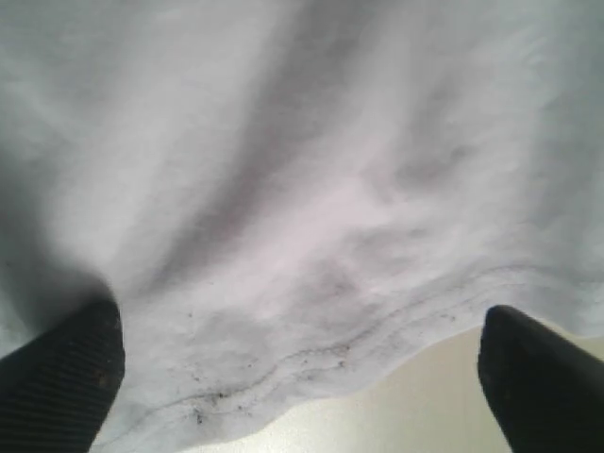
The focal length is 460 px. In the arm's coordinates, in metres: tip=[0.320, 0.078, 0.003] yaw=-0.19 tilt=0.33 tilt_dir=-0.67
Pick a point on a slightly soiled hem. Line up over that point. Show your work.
Slightly soiled hem: at (311, 362)
Spot straight below the gripper: (286, 294)
Error right in the image ~ 0.008 m
Error up in the image ~ -0.027 m
Image right, in the arm's axes = (cos(yaw), sin(yaw)) = (cos(-0.19), sin(-0.19)) = (0.982, -0.189)
Image up, in the arm's axes = (-sin(yaw), cos(yaw)) = (0.189, 0.982)
Move = error right * image right + error up * image up = 0.008 * (0.982, -0.189) + (-0.027) * (0.189, 0.982) = (0.003, -0.028) m
Goal = tip + move = (0.320, 0.078) + (0.003, -0.028) = (0.323, 0.050) m
Length of the move = sqrt(0.003**2 + (-0.028)**2) = 0.028 m
Already lined up (within 0.02 m)? 0.028 >= 0.02, so no
